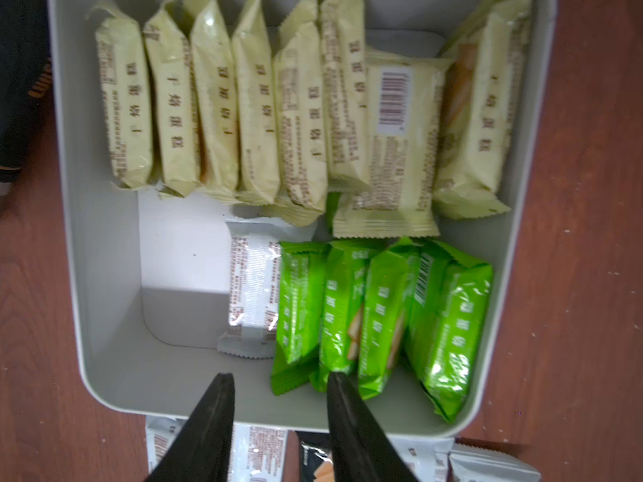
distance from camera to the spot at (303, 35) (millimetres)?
About 115 millimetres from the camera.
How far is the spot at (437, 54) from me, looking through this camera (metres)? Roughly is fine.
Around 0.16 metres.
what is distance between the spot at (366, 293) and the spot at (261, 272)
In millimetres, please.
Roughly 68 millimetres.
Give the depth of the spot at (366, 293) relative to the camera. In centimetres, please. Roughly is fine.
14 centimetres or so.
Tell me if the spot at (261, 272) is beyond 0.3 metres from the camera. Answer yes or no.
no
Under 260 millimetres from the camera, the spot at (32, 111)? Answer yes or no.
yes
